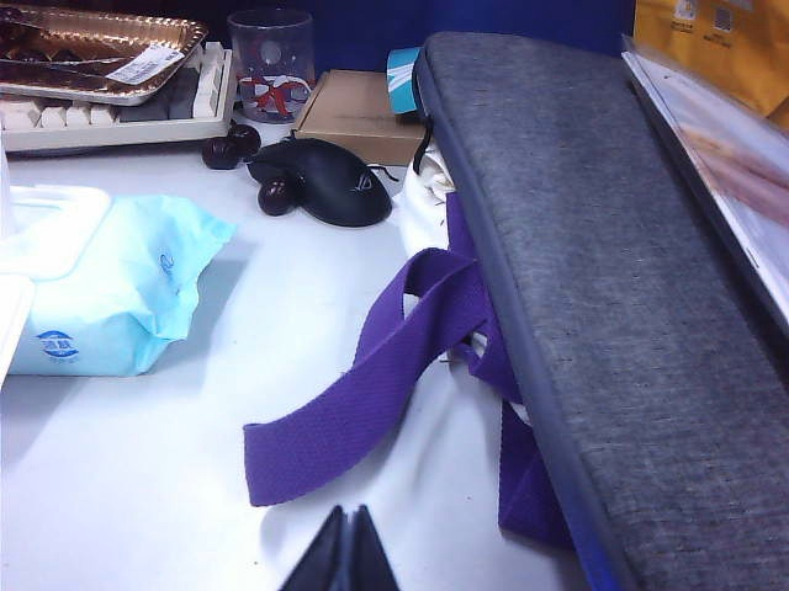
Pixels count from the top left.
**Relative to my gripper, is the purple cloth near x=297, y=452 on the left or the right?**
left

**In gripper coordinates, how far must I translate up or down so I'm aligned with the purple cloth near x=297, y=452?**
down 74 mm

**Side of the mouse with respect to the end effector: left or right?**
left

